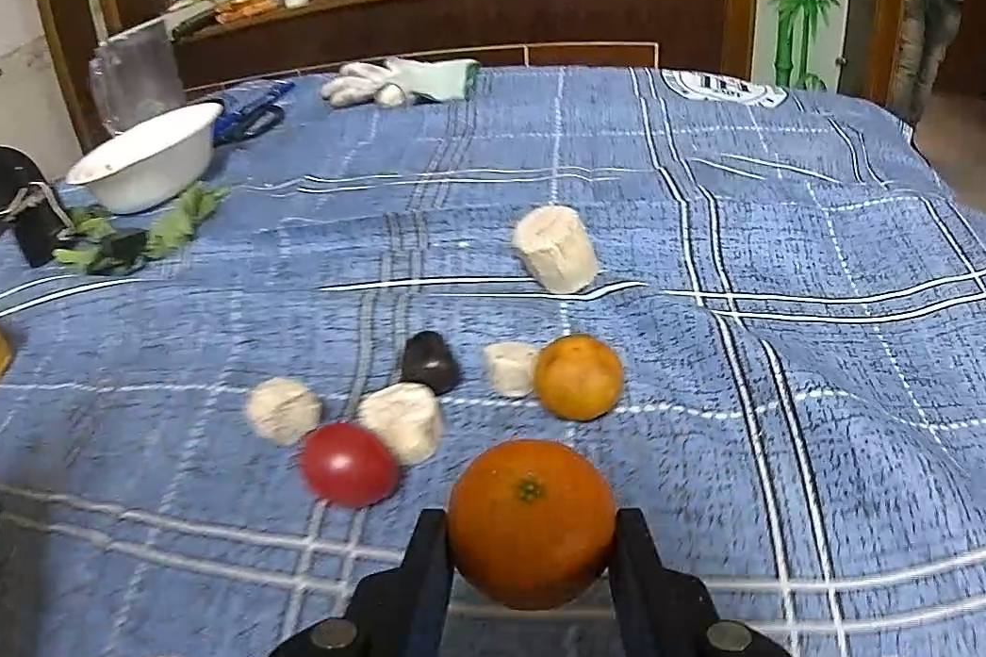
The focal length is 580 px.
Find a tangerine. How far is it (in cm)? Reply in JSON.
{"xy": [531, 523], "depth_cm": 10.2}
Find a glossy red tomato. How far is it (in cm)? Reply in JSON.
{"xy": [347, 468], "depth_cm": 17.5}
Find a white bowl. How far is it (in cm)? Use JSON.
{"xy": [158, 157], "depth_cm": 35.7}
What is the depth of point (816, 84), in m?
0.87
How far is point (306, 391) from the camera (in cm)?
20.8
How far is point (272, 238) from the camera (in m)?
0.32
